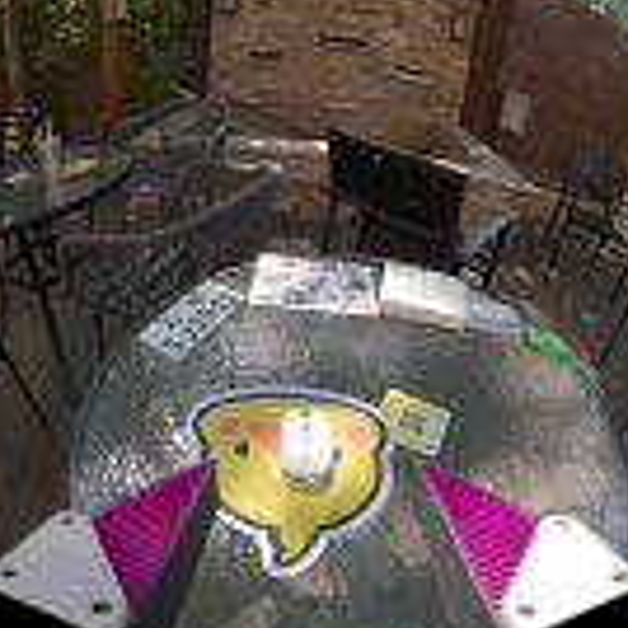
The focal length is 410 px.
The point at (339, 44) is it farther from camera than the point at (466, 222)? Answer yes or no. Yes
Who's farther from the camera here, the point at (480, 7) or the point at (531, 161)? The point at (531, 161)
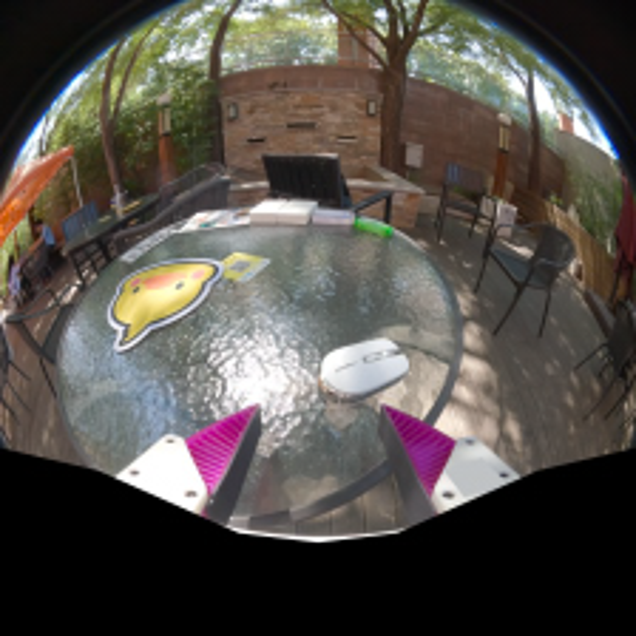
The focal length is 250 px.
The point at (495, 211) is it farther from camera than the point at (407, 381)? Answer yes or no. Yes
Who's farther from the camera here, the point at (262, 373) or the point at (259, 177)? The point at (259, 177)
